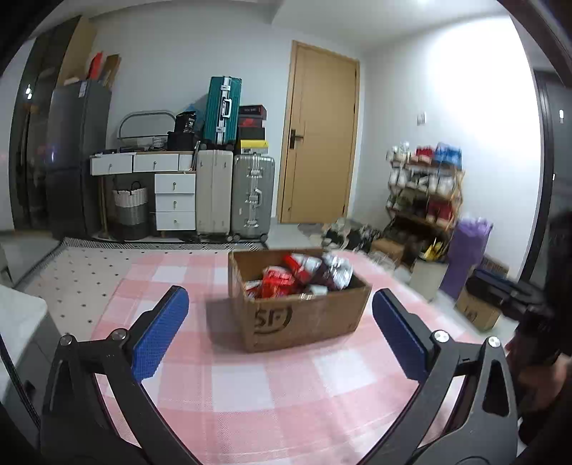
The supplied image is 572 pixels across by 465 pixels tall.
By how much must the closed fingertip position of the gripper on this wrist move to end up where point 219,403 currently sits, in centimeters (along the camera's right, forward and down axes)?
(-7.8, 7.8, 19.5)

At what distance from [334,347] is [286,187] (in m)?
2.26

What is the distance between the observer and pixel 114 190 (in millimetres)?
1452

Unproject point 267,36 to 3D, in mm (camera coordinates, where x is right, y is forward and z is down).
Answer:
(-150, 1822, -2108)

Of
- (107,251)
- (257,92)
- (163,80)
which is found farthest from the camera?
(257,92)

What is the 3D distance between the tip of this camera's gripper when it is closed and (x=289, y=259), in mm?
301

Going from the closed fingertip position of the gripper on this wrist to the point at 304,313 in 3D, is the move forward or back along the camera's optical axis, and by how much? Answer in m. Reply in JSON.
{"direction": "forward", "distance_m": 0.179}

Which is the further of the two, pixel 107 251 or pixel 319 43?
pixel 319 43

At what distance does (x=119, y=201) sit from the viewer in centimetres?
147.6

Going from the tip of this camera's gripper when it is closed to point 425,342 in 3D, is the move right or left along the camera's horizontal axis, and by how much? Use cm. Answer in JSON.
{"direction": "right", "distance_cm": 5.3}

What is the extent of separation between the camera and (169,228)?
1708 mm

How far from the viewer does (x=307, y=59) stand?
2.07m

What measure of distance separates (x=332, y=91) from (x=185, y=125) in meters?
1.80

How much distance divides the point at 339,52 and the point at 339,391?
3189 millimetres

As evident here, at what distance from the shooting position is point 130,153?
1.40 metres

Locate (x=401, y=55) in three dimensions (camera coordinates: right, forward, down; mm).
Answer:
(1418, 1732, -1980)

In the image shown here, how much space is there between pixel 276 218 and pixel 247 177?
0.88 m

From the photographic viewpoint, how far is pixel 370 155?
8.322ft

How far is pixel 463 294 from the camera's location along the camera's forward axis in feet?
3.53

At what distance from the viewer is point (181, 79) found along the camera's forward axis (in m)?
1.71

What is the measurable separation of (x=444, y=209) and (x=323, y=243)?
1139 mm

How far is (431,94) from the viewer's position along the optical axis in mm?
1524

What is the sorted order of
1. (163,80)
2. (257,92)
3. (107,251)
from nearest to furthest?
(107,251), (163,80), (257,92)

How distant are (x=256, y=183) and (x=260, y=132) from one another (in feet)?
1.57

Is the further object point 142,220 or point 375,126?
point 375,126

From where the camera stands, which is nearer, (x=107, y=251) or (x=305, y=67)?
(x=107, y=251)

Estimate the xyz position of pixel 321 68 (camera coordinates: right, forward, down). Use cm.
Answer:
(48.9, 216.6, -187.5)
